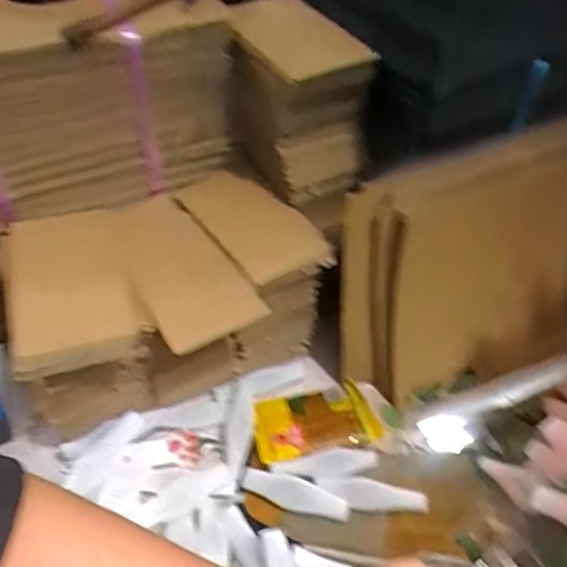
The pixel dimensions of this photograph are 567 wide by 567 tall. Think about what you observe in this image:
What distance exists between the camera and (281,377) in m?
0.60

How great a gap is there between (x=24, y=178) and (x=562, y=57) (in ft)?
1.52

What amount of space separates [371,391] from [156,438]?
0.684 ft

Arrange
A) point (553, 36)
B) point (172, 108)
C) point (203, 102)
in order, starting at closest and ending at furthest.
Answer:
point (553, 36) → point (172, 108) → point (203, 102)

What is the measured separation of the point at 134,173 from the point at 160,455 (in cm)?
25.9

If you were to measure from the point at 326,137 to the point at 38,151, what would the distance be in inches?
10.10

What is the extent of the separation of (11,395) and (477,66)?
0.56m

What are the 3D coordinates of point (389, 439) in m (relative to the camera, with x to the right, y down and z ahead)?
(0.102, 0.151, 0.581)

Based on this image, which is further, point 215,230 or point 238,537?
point 215,230

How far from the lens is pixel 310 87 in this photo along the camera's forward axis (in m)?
0.46

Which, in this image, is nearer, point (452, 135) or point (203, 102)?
point (452, 135)

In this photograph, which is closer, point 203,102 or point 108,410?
point 108,410

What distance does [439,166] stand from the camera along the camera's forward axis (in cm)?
49.6

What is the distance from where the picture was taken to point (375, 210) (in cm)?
48.8

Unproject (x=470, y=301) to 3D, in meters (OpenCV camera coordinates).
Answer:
(0.174, 0.017, 0.560)

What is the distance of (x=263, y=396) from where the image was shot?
598mm

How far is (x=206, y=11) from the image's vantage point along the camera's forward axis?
0.52 m

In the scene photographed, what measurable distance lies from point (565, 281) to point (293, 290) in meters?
0.28

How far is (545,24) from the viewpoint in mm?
460

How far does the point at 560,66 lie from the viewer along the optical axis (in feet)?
1.63

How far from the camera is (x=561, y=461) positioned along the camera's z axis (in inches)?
18.91

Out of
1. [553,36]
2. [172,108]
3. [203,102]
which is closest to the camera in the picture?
[553,36]

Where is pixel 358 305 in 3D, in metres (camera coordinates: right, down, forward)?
(0.070, 0.021, 0.562)
